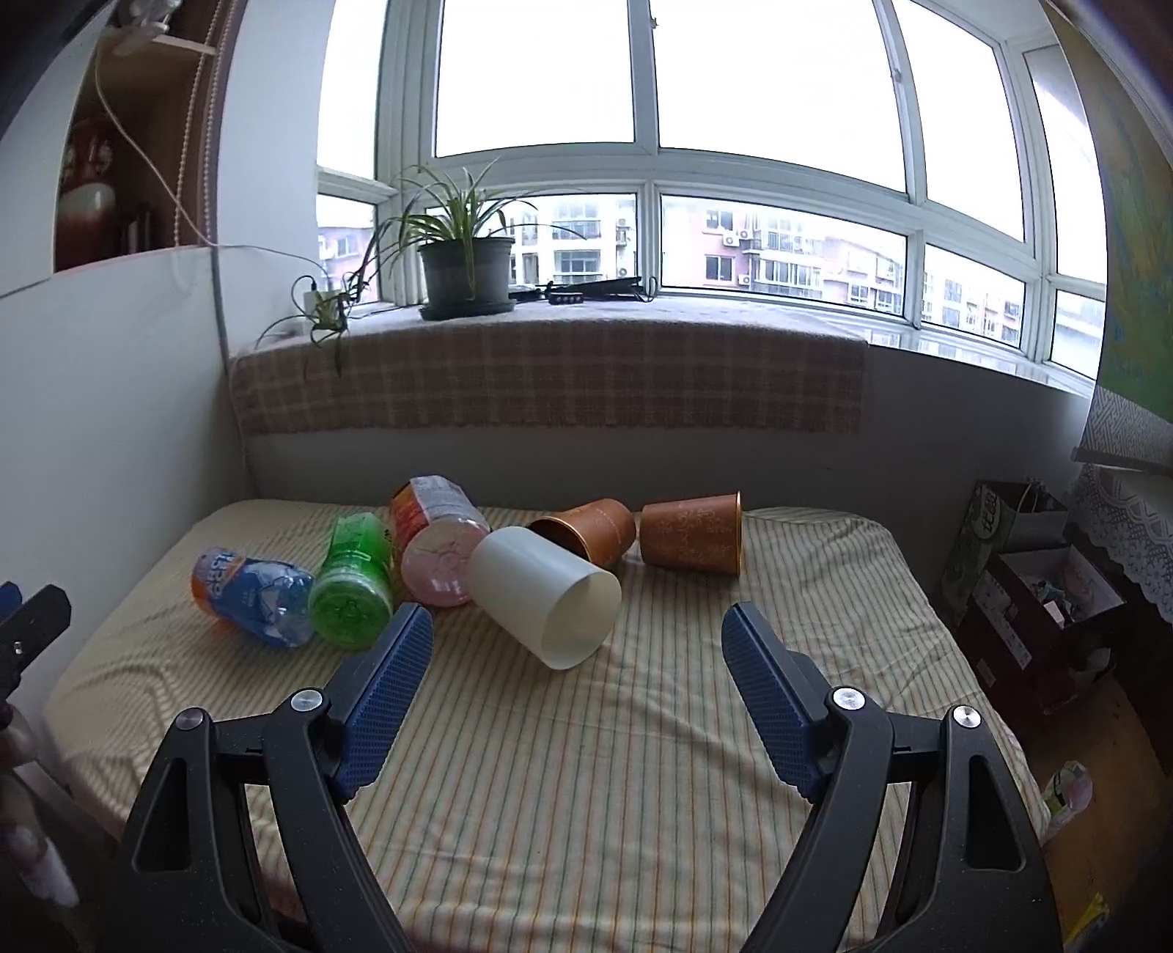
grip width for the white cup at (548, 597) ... 66 mm
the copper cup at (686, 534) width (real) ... 57 mm
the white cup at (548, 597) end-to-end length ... 112 mm
